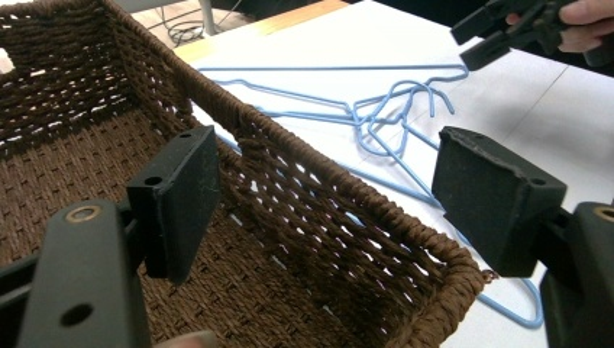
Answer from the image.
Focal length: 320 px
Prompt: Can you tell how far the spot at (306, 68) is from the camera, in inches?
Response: Approx. 17.8 in

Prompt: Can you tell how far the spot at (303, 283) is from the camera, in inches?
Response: Approx. 9.0 in

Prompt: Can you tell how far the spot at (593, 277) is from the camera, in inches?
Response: Approx. 2.3 in

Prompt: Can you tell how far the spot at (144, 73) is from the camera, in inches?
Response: Approx. 11.5 in

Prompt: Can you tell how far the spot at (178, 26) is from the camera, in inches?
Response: Approx. 81.6 in

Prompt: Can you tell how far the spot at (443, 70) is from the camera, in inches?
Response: Approx. 18.4 in

